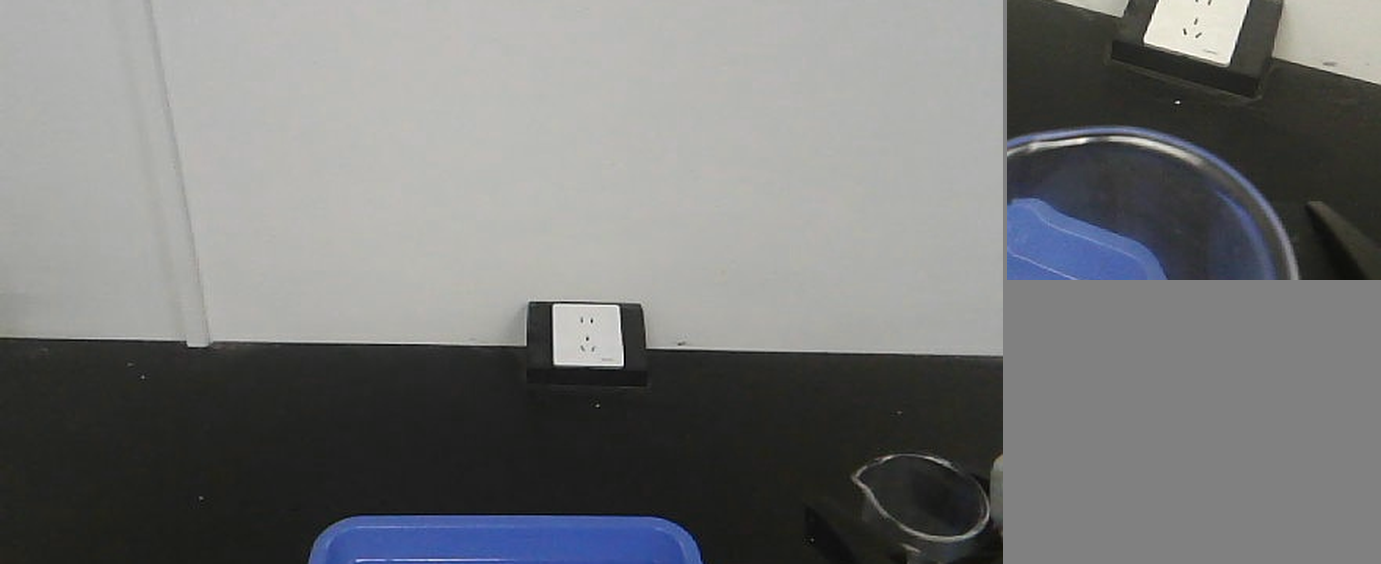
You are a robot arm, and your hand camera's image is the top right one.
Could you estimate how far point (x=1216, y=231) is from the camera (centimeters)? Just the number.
11.6
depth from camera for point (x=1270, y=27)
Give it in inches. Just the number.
27.7
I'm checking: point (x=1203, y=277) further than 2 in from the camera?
Yes.
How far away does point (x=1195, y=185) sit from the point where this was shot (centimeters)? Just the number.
11.7
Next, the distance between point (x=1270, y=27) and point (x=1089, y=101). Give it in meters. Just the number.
0.194
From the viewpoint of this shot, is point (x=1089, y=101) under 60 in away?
Yes.
